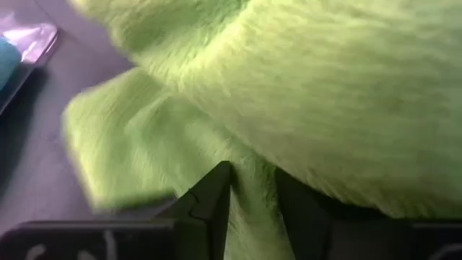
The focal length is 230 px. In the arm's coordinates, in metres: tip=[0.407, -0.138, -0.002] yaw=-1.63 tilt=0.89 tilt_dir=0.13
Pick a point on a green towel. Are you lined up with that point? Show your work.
Green towel: at (253, 189)
Going straight down, the gripper lands at: (254, 173)
Gap right in the image ≈ 0.000 m
Gap up in the image ≈ -0.009 m
Image right, in the arm's axes = (cos(yaw), sin(yaw)) = (cos(-1.63), sin(-1.63)) = (-0.059, -0.998)
Image up, in the arm's axes = (-sin(yaw), cos(yaw)) = (0.998, -0.059)
Move = gap right · image right + gap up · image up = 0.000 · (-0.059, -0.998) + (-0.009) · (0.998, -0.059) = (-0.009, 0.001) m
Goal = tip + move = (0.407, -0.138) + (-0.009, 0.001) = (0.398, -0.137) m
Distance to move = √((-0.009)² + 0.001²) = 0.009 m
Lined up (within 0.02 m)? 0.009 < 0.02, so yes
